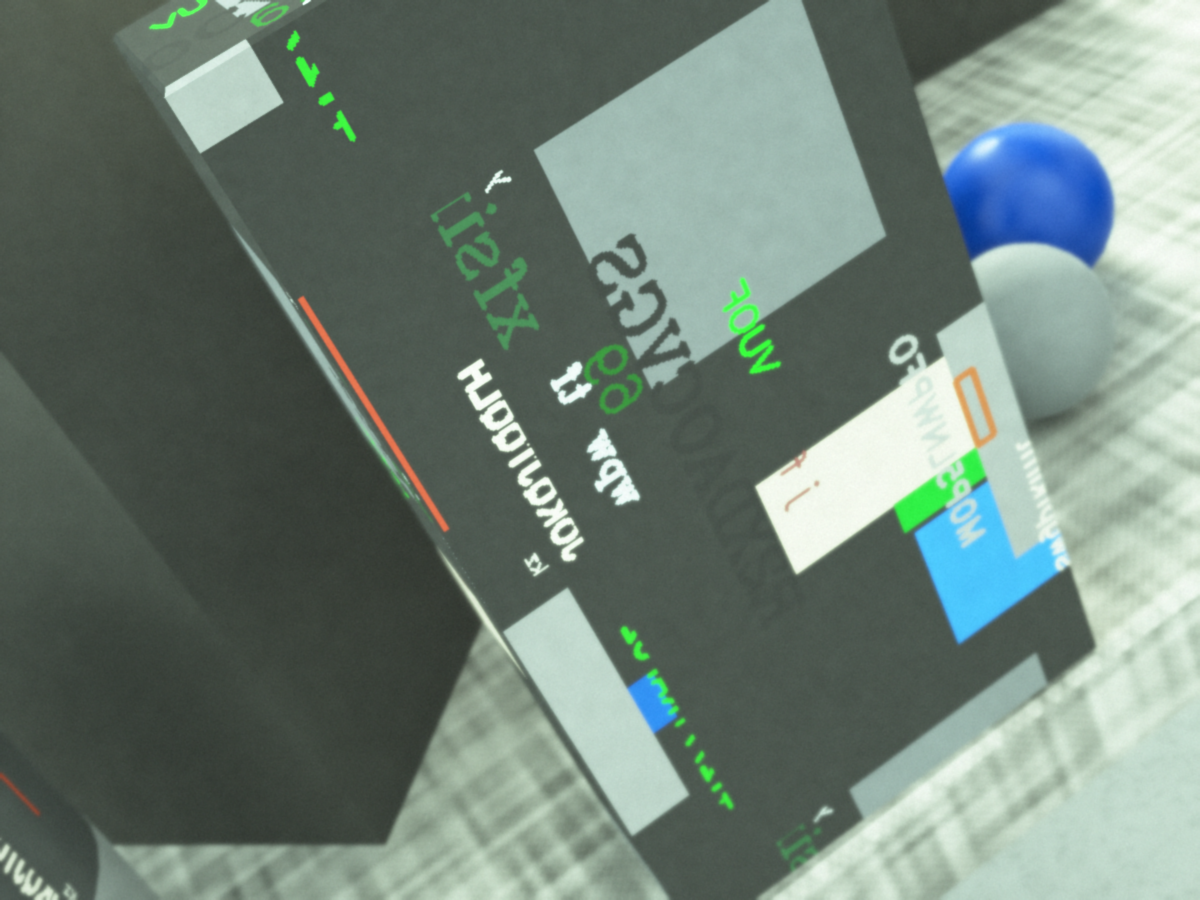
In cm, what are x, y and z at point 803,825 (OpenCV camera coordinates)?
(3.8, 7.0, 29.5)

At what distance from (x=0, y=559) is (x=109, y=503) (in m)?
0.038

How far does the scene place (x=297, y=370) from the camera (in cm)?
34.2

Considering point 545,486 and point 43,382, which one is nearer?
point 545,486

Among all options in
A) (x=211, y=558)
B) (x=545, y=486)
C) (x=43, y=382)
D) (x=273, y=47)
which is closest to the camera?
(x=273, y=47)

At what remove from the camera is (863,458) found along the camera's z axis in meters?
0.266

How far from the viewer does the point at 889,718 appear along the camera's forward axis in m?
0.294

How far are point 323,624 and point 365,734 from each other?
27 mm

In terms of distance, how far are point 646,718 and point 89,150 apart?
14.6cm

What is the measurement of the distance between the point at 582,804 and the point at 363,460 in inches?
3.57

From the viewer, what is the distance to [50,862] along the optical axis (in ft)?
0.916

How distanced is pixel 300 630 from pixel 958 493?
0.140 meters

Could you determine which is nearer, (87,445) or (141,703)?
(87,445)

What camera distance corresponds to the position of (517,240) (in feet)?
0.729

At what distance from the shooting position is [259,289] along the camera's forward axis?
33.4cm

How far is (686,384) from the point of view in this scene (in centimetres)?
24.4

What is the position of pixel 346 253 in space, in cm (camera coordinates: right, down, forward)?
(-3.4, -2.6, 21.2)

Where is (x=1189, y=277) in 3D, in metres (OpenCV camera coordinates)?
(0.143, -0.042, 0.386)

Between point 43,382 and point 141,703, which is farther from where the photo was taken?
point 141,703

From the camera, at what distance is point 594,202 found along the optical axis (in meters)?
0.225

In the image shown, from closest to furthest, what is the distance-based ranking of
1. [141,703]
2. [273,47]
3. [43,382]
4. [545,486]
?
[273,47] → [545,486] → [43,382] → [141,703]

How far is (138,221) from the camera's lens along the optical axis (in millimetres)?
304

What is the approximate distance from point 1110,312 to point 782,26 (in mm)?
155
